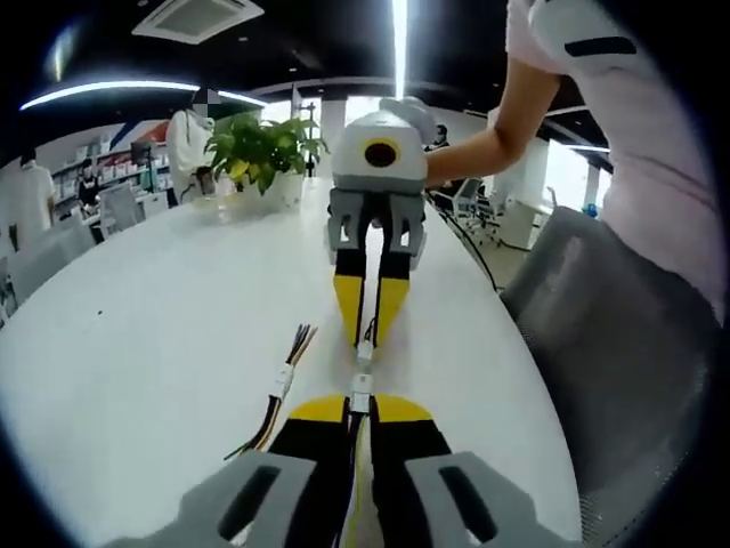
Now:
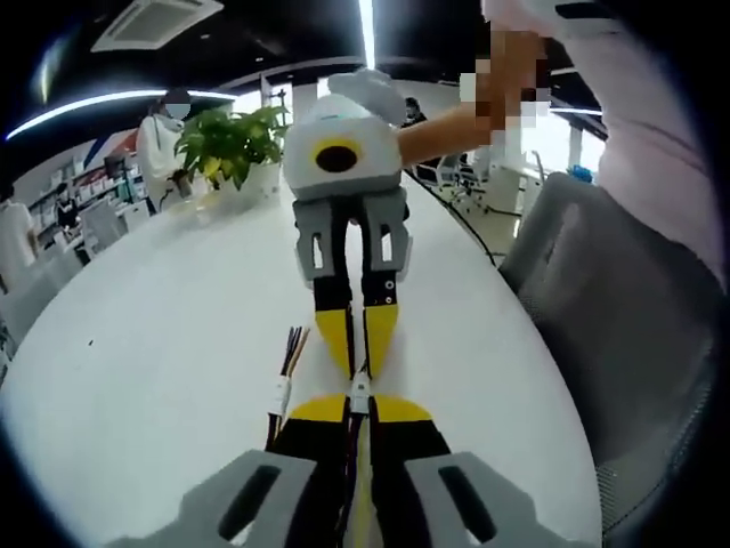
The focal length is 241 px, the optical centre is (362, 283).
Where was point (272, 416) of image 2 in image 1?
[272, 398]
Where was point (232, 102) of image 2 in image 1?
[261, 108]
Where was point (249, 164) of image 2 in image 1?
[274, 172]
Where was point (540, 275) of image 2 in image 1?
[538, 304]
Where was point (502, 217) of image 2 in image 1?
[513, 252]
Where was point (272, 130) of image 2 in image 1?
[299, 142]
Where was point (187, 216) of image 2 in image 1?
[209, 212]
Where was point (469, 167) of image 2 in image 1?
[486, 199]
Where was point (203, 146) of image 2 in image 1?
[233, 148]
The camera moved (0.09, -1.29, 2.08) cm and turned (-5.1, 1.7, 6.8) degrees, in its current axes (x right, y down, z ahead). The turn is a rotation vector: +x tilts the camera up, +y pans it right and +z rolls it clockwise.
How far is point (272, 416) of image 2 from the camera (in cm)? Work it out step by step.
Match in image 1: (272, 398)
Lens distortion: too large to triangulate
Estimated depth: about 14.5 cm
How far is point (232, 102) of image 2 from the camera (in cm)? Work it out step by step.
Match in image 1: (261, 108)
Lens distortion: too large to triangulate
Estimated depth: about 380.5 cm
